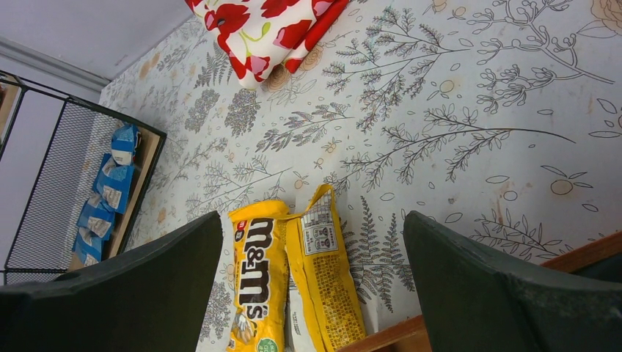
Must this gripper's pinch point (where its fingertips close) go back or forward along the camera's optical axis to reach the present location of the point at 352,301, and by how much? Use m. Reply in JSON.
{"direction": "forward", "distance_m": 0.051}

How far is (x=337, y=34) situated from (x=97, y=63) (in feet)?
2.183

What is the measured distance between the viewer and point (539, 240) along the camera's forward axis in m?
0.157

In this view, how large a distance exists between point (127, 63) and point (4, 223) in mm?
398

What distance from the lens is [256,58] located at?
0.289m

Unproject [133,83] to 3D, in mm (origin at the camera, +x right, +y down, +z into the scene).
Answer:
(-343, -182, 599)

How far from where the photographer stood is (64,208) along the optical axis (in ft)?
2.155

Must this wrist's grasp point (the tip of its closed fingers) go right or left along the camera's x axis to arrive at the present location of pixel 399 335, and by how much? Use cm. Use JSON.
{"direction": "right", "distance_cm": 4.0}

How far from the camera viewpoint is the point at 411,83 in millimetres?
224

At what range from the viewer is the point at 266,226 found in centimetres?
25.6

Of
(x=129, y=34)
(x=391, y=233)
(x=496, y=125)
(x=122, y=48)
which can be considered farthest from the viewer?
(x=122, y=48)

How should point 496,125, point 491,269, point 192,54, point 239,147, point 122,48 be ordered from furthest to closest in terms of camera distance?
point 122,48, point 192,54, point 239,147, point 496,125, point 491,269

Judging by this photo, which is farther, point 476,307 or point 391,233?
point 391,233

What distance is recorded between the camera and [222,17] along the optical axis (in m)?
0.321

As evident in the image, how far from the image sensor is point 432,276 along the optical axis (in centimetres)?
11.2

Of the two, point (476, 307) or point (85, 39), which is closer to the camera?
point (476, 307)

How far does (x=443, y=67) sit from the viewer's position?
0.694ft

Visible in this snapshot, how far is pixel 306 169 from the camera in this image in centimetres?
26.7

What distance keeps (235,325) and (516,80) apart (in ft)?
0.852

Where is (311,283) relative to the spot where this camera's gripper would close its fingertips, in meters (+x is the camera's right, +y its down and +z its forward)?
(-0.001, 0.048, 0.052)

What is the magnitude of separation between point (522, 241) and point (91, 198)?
569mm

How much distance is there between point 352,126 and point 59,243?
27.20 inches

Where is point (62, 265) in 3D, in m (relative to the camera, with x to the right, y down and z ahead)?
(-0.484, 0.166, 0.604)

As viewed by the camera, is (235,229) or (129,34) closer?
(235,229)

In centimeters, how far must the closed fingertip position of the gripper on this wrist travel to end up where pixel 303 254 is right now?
6.6

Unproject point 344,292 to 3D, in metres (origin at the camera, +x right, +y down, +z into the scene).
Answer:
(0.019, 0.071, 0.200)

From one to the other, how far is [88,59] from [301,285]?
75.5cm
